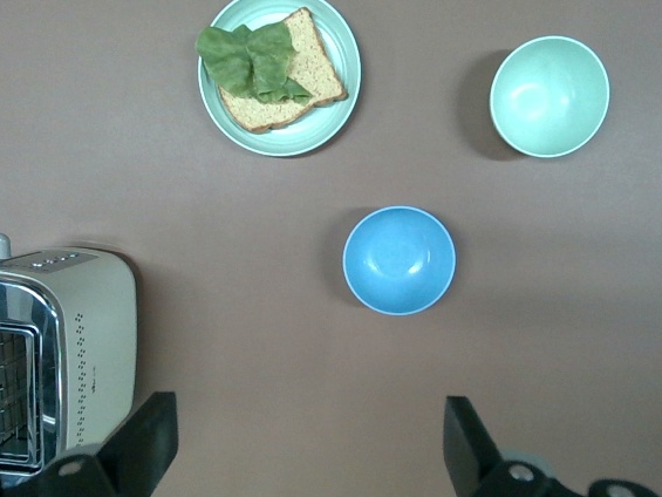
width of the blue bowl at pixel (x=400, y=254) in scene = 13.9 cm.
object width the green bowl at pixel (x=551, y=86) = 13.2 cm.
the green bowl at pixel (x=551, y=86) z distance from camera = 55.7 cm.
